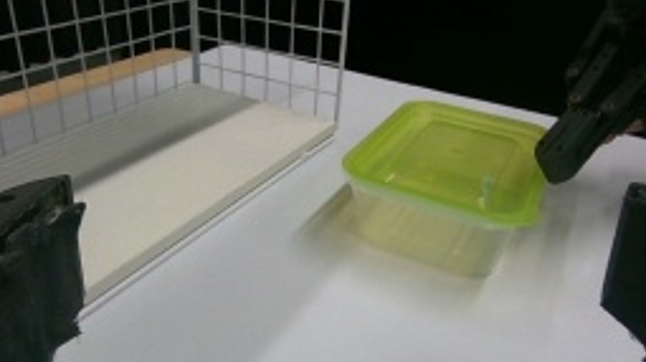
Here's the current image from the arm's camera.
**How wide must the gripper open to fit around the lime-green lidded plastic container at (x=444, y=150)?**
10.9 cm.

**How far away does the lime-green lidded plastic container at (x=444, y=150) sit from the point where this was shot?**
38.9 cm.

